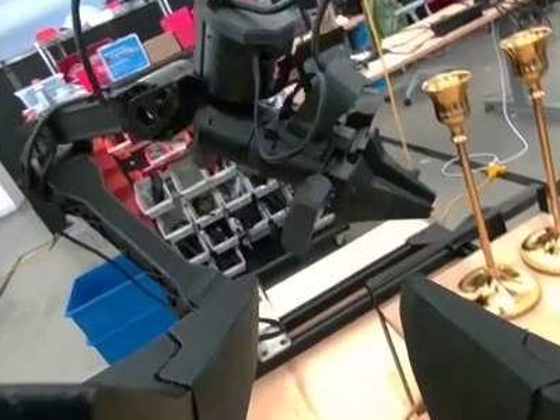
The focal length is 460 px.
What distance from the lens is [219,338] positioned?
0.236ft

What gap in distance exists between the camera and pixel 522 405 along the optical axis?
59mm

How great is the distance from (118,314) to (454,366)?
7.515ft

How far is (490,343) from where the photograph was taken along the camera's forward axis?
0.226 feet

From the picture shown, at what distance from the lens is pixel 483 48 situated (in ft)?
14.54

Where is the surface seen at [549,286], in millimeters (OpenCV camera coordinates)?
(225, 64, 372)

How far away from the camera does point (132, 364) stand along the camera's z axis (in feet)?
0.21

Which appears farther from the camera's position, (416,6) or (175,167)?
(416,6)

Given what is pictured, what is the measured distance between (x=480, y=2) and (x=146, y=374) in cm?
293.3

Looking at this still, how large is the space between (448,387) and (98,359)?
2.65 meters

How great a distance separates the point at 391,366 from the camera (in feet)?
1.82

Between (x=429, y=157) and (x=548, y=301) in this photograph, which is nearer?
(x=548, y=301)

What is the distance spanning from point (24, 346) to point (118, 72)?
1963 millimetres

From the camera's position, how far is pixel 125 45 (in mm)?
2004

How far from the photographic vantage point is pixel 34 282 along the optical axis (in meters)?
3.88

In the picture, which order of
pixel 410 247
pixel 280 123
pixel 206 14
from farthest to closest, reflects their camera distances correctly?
pixel 410 247 → pixel 280 123 → pixel 206 14

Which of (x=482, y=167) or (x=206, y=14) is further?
(x=482, y=167)

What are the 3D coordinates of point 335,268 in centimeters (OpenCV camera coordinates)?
(9.4, 9.9, 77.2)

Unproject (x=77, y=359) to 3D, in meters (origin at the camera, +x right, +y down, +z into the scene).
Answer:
(-1.123, 0.828, 2.501)

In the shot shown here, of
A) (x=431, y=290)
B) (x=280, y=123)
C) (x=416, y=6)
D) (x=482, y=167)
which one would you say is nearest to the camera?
(x=431, y=290)

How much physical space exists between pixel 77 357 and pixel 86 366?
139 millimetres

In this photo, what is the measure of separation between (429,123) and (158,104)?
3.48 metres

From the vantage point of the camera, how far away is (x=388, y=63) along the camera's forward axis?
2.37 meters
